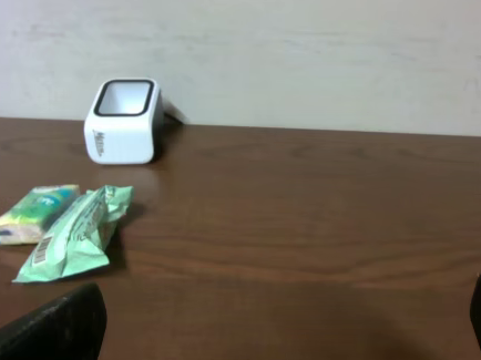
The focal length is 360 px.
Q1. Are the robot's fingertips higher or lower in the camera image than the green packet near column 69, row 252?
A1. lower

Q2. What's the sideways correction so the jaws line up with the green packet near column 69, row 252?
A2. left 0.178 meters

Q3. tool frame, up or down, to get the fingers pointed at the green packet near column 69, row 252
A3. down

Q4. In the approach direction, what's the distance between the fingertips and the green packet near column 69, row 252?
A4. ~0.173 meters

